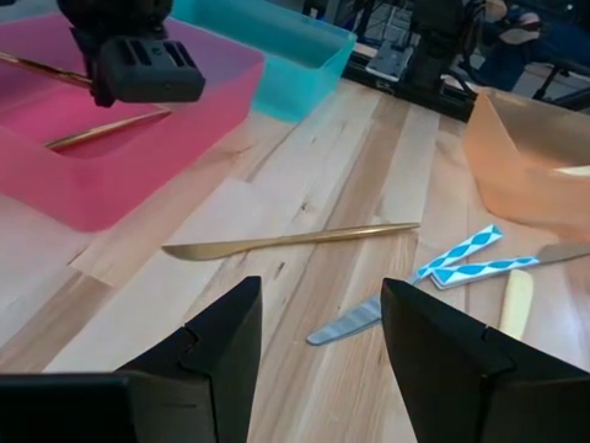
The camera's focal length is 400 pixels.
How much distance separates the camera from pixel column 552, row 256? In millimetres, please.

The depth is 378 millimetres.

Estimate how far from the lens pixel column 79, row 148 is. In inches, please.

Estimated at 13.2 inches.

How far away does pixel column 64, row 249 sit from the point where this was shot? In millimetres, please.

It's 257 millimetres away.

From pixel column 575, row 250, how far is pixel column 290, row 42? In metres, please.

approx 0.441 metres

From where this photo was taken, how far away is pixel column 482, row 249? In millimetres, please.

About 364 millimetres from the camera.

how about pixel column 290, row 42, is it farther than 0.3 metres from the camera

yes

